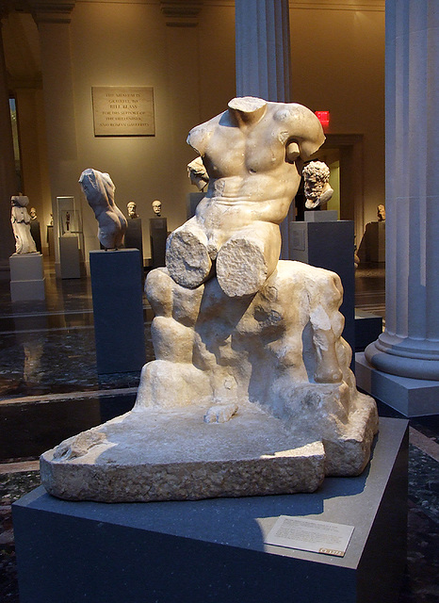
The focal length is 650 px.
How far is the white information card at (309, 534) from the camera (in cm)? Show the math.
Edges: (270, 530), (349, 544)
Physical size ≈ 25.2 cm
Apparent size = √((349 − 270)² + (544 − 530)²) = 80 px
Distance = focal length × physical size ÷ apparent size = 650 × 25.2 ÷ 80 = 204.8 cm
